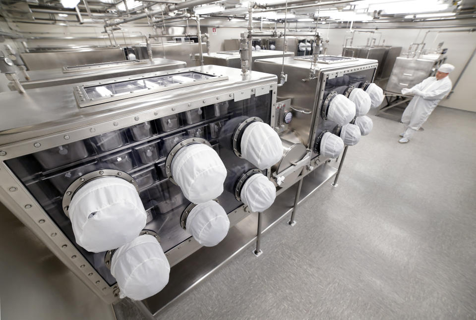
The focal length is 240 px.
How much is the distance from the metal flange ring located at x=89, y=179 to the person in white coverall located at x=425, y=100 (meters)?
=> 4.90m
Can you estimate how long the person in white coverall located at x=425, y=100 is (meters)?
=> 1.54m
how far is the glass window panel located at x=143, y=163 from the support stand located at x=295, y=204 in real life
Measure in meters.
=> 1.65m
